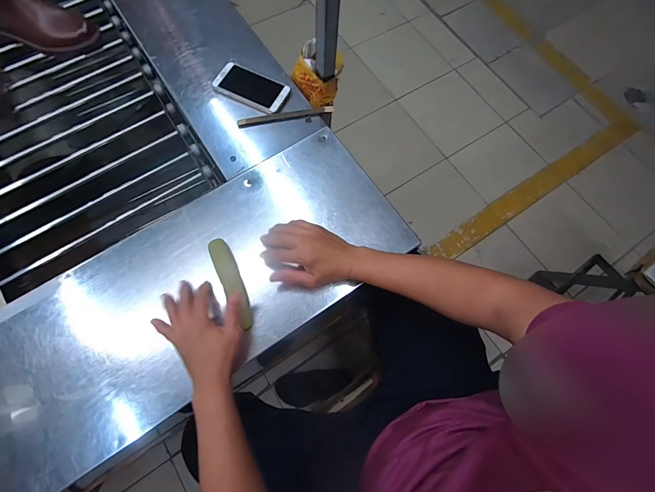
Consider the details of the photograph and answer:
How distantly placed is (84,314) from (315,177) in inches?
17.75

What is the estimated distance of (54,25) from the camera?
2.284ft

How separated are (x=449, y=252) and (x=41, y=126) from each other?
54.11 inches

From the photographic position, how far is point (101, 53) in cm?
76.3

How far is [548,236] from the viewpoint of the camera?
1444 mm

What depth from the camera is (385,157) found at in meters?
1.710

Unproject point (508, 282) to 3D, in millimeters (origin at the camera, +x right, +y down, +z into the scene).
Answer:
(227, 46, 406)

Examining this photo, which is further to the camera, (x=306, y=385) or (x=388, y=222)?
(x=306, y=385)

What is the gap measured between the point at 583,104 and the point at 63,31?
79.86 inches

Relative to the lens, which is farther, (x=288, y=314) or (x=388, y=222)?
(x=388, y=222)

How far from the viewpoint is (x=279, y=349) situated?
1.213 metres

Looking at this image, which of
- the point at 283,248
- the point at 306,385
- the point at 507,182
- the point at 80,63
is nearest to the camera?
the point at 283,248

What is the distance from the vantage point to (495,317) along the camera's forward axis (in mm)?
418

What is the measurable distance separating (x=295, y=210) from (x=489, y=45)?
1801mm

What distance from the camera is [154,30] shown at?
71.8cm

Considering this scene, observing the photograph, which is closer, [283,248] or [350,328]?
[283,248]

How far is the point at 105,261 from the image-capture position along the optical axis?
55.3 centimetres

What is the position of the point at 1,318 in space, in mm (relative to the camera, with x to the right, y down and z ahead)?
(-526, 117, 525)

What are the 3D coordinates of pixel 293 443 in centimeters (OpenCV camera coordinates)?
(-6.5, 38.4, 63.3)

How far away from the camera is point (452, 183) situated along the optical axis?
1.479 meters

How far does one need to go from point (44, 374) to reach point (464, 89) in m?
1.851

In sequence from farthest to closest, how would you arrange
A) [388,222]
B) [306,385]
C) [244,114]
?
[306,385]
[244,114]
[388,222]

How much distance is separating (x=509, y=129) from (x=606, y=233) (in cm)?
62.8
